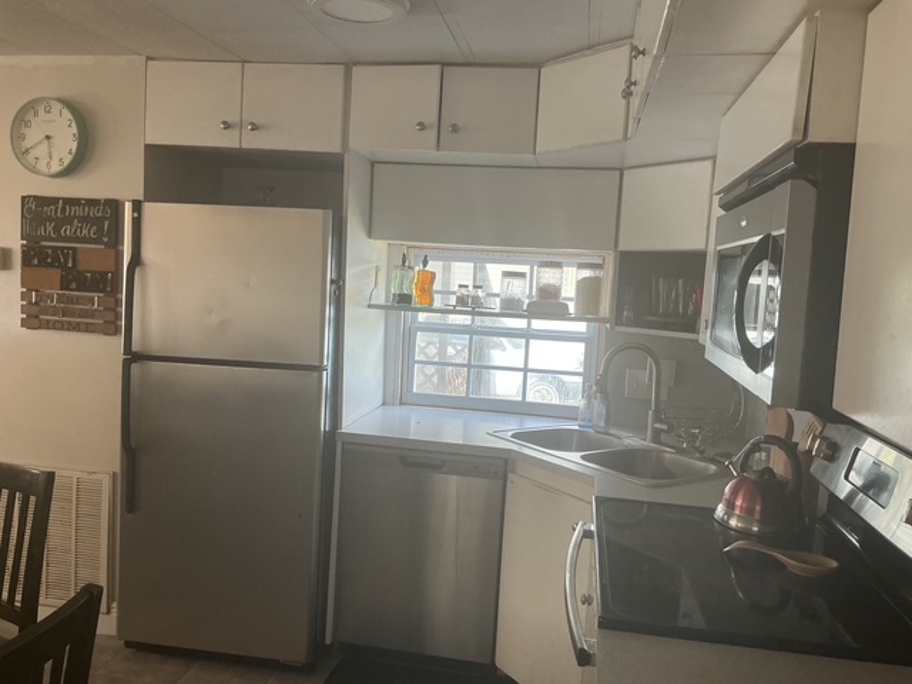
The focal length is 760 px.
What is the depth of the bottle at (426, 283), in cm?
312.9
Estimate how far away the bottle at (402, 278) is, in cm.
311.7
